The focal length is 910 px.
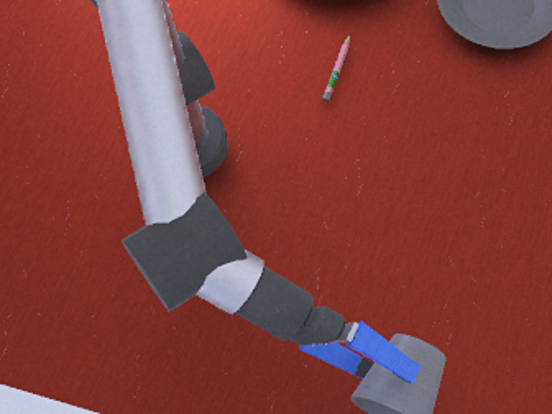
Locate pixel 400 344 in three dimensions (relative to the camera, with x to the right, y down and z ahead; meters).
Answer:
(0.132, 0.147, 0.960)

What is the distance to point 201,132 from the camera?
1228 mm

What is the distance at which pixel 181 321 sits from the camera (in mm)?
1175

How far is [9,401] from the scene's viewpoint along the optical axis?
651 mm

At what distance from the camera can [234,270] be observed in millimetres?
893

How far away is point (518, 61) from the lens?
1.317 m

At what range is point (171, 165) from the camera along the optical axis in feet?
2.952

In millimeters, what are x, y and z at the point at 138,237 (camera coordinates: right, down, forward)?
(-127, 29, 885)

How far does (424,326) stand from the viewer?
1.140 meters

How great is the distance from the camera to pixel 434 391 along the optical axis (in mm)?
946

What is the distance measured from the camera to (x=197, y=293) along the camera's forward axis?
90.4cm

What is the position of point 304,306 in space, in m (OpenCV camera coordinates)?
(0.029, 0.100, 0.917)
